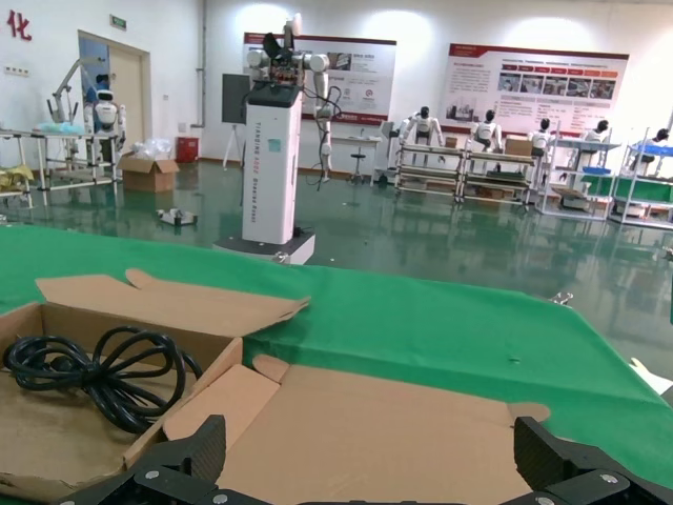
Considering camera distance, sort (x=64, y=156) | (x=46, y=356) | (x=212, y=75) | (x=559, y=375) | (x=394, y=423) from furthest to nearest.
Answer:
(x=212, y=75) → (x=64, y=156) → (x=559, y=375) → (x=46, y=356) → (x=394, y=423)

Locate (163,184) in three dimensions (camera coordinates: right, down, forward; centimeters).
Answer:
(-226.8, -91.1, 531.1)

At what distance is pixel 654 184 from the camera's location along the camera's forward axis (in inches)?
202.44

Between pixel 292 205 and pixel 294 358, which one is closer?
pixel 294 358

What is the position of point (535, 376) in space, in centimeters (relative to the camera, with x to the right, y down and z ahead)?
(24.1, 14.8, 50.1)

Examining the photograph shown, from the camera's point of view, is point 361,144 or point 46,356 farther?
point 361,144

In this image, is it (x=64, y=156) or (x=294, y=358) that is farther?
(x=64, y=156)

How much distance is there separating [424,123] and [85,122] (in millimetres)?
4695

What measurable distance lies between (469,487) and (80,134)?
216.30 inches

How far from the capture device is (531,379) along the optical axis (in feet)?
1.616

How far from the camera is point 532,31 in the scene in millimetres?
5856

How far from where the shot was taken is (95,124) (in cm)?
525.1

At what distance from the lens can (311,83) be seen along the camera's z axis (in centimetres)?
272.6

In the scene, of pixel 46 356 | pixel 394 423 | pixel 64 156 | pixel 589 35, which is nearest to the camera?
pixel 394 423

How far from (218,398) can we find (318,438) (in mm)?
90

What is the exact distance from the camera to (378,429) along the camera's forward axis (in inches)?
14.27

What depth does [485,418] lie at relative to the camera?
0.408m

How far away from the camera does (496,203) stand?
6.356 meters

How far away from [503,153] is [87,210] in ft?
18.018

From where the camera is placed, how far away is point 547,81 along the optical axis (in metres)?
5.948

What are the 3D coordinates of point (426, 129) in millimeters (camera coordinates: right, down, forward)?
(1331, -1900, 6252)

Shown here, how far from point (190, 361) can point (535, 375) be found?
15.85 inches

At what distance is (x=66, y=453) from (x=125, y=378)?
8.5cm
